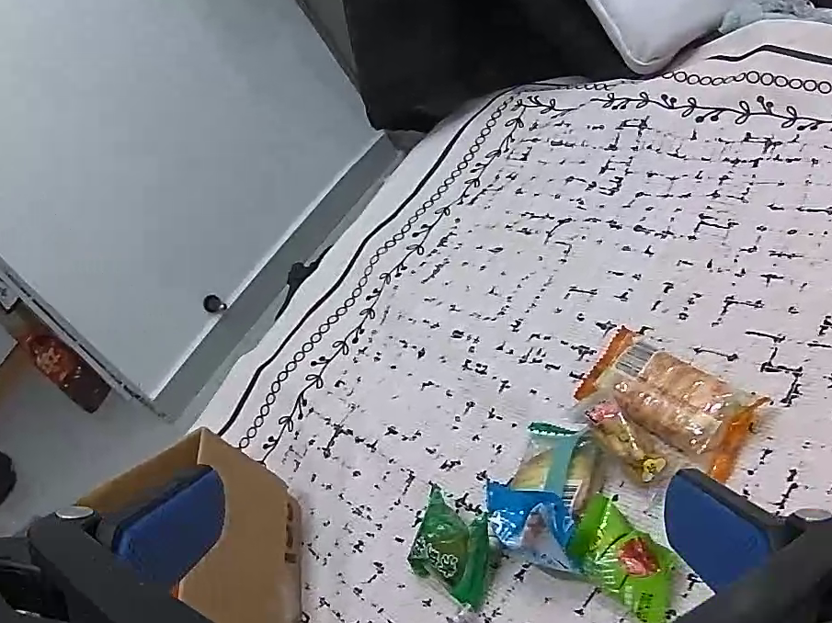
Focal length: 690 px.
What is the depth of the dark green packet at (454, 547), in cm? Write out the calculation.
Actual size ~ 4.0 cm
Edges: (416, 535), (489, 558)
Apparent size = sqrt((489 - 416)**2 + (558 - 535)**2) = 77 px
Distance from the camera = focal length * actual size / apparent size = 690 * 4.0 / 77 = 35.8 cm
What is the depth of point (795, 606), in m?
0.07
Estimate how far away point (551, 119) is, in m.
0.60
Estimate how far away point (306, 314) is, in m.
0.59
